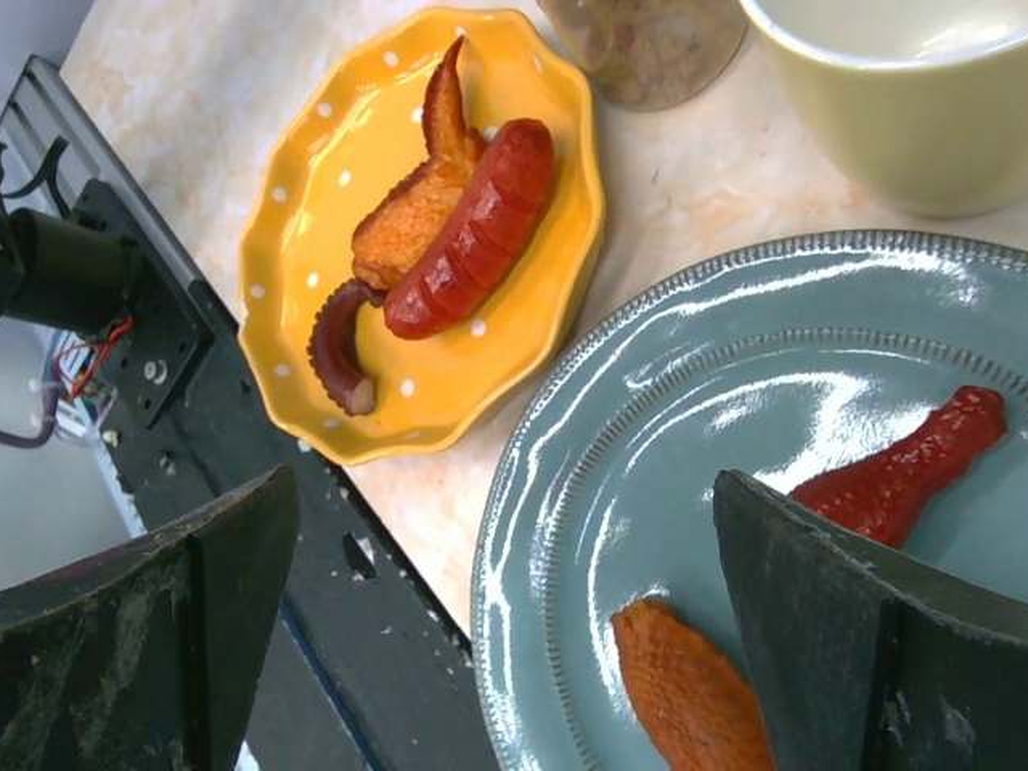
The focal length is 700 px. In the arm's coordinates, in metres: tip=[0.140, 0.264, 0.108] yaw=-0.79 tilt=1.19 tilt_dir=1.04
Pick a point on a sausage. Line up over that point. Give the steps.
Sausage: pixel (473, 256)
Where the gripper would land: (657, 512)
Offset right in the picture ≈ -0.056 m
Offset up in the picture ≈ 0.092 m
Picture right, in the arm's axes = (cos(yaw), sin(yaw)) = (cos(-0.79), sin(-0.79)) = (0.704, -0.710)
Picture up, in the arm's axes = (-sin(yaw), cos(yaw)) = (0.710, 0.704)
Move = offset right × picture right + offset up × picture up = -0.056 × (0.704, -0.710) + 0.092 × (0.710, 0.704) = (0.026, 0.105) m
Goal = tip + move = (0.140, 0.264) + (0.026, 0.105) = (0.166, 0.369) m
Distance to move = √(0.026² + 0.105²) = 0.108 m
Already lined up (within 0.02 m)? 0.108 ≥ 0.02, so no
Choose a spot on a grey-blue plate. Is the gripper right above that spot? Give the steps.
Grey-blue plate: pixel (789, 354)
Where the gripper would land: (657, 512)
Offset right in the picture ≈ 0.045 m
Offset up in the picture ≈ 0.044 m
Picture right, in the arm's axes = (cos(yaw), sin(yaw)) = (cos(-0.79), sin(-0.79)) = (0.704, -0.710)
Picture up, in the arm's axes = (-sin(yaw), cos(yaw)) = (0.710, 0.704)
Move = offset right × picture right + offset up × picture up = 0.045 × (0.704, -0.710) + 0.044 × (0.710, 0.704) = (0.063, -0.001) m
Goal = tip + move = (0.140, 0.264) + (0.063, -0.001) = (0.203, 0.263) m
Distance to move = √(0.063² + (-0.001)²) = 0.063 m
Lined up (within 0.02 m)? 0.063 ≥ 0.02, so no
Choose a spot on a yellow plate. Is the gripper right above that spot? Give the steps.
Yellow plate: pixel (349, 148)
Where the gripper would land: (657, 512)
Offset right in the picture ≈ -0.144 m
Offset up in the picture ≈ 0.177 m
Picture right, in the arm's axes = (cos(yaw), sin(yaw)) = (cos(-0.79), sin(-0.79)) = (0.704, -0.710)
Picture up, in the arm's axes = (-sin(yaw), cos(yaw)) = (0.710, 0.704)
Move = offset right × picture right + offset up × picture up = -0.144 × (0.704, -0.710) + 0.177 × (0.710, 0.704) = (0.024, 0.227) m
Goal = tip + move = (0.140, 0.264) + (0.024, 0.227) = (0.164, 0.491) m
Distance to move = √(0.024² + 0.227²) = 0.228 m
Lined up (within 0.02 m)? 0.228 ≥ 0.02, so no
